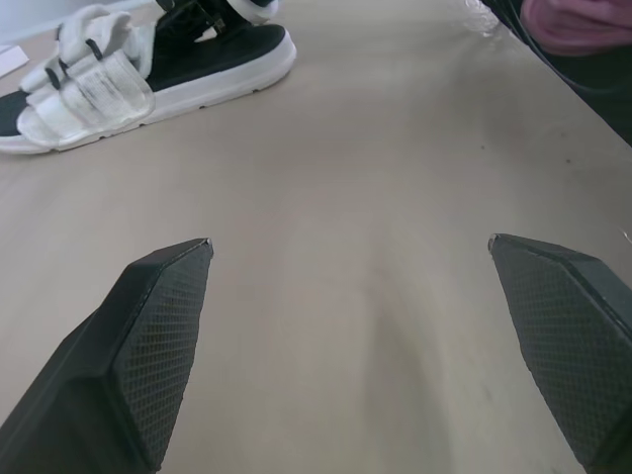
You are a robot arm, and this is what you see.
Query: Tell me the distance from the camera to point (453, 313). Answer in millimeters. Roughly is fine.
Result: ~159 millimeters
Query: Which is the closer of the two, point (177, 119) or point (139, 455)?
Result: point (139, 455)
Query: Distance to point (258, 58) exceeds distance to point (451, 296) by how much? Answer in millimeters. Roughly is fine.
Result: ~148 millimeters
Query: distance camera point (576, 156)
Answer in millimeters. Roughly is fine.
Result: ~210 millimeters
Query: Could you estimate how far point (542, 373) is from the camera? Answer in millimeters. Roughly is fine.
Result: ~79 millimeters
Query: How far would I have to move to get from point (451, 296) to point (453, 313) in a straight line? Answer in millimeters. Roughly is fine.
Result: ~8 millimeters
Query: Find the real distance, not the image one, between point (177, 119) and point (542, 373). Answer in millimeters. Roughly is fine.
Result: ~322 millimeters
